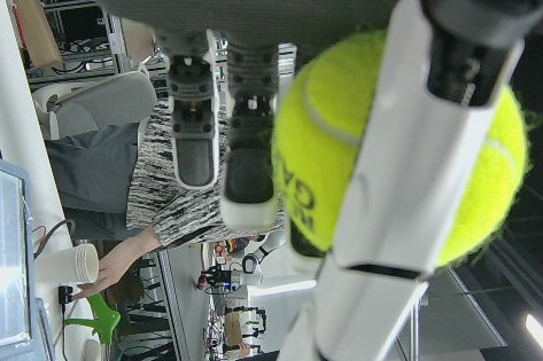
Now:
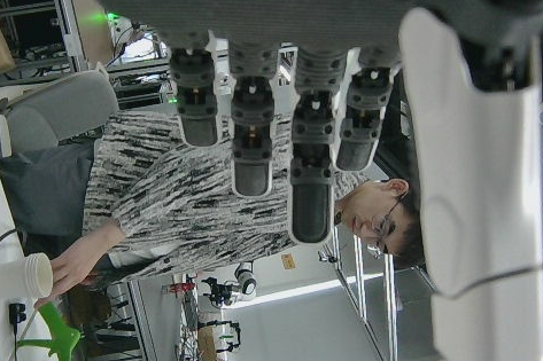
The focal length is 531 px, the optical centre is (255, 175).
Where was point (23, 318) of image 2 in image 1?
[70, 299]
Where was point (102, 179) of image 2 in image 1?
[143, 179]
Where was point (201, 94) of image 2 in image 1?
moved
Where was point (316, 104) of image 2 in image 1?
moved
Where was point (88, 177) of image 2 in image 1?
[132, 175]
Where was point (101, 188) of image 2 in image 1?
[143, 187]
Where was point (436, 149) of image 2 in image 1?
moved
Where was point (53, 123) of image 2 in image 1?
[97, 118]
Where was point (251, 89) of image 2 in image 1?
moved
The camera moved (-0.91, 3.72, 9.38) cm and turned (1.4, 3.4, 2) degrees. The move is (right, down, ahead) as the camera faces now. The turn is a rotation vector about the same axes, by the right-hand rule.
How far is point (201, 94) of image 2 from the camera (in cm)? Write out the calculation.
Match in image 1: it moved, so can't triangulate
Depth ≈ 20.0 cm
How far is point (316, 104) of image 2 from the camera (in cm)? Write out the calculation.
Match in image 1: it moved, so can't triangulate
Depth ≈ 19.6 cm
